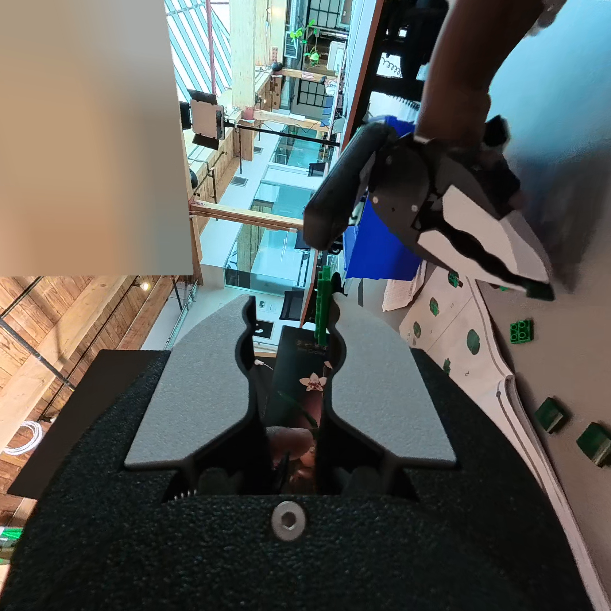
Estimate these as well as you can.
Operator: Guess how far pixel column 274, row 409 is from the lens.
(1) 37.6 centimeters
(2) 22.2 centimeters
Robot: (1)
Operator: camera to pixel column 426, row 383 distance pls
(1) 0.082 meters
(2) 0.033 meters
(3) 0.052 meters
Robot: (1)
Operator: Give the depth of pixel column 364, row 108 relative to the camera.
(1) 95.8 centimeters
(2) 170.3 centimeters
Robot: (2)
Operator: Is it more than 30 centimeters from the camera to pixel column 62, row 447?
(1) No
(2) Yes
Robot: (2)
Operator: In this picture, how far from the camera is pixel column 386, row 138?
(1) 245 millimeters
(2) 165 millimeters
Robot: (1)
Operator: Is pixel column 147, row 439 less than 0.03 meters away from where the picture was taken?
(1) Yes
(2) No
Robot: (2)
